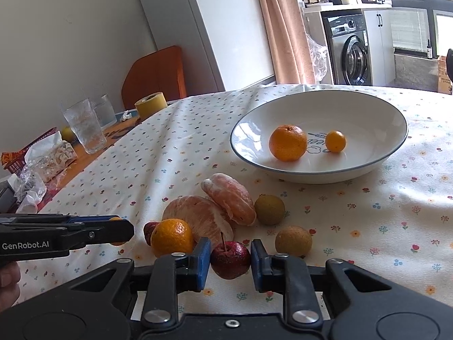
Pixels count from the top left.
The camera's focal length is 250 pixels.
- Real dimensions only: which is smaller, the dark red apple at (x=229, y=261) or the orange at (x=287, y=143)?
- the dark red apple
- Going by the picture alone, is the dark red apple at (x=229, y=261) up or down from the orange at (x=287, y=143)? One word.
- down
- Compared to the plate at (x=374, y=127), is the dark red apple at (x=229, y=261) down or up on screen?
- down
- Horizontally speaking, does the plate at (x=374, y=127) need to move left or right to be in the middle of the image?
- left
